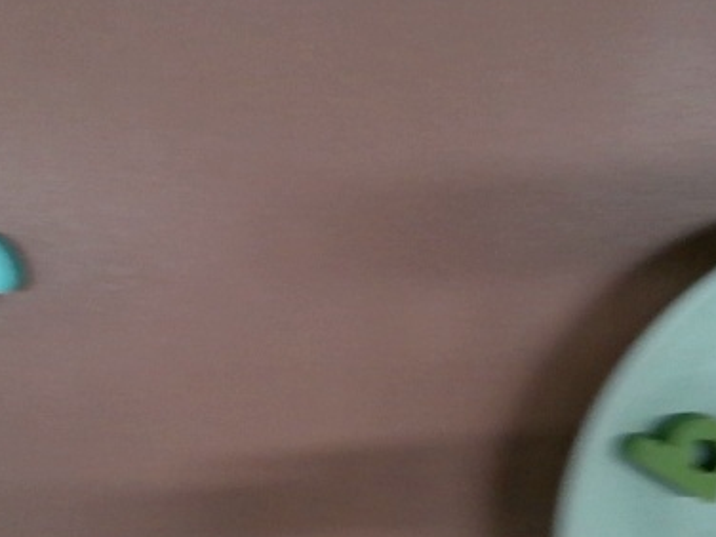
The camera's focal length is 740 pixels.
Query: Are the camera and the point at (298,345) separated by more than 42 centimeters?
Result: nope
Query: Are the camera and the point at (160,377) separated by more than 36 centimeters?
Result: nope
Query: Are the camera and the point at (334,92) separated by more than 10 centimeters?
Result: yep
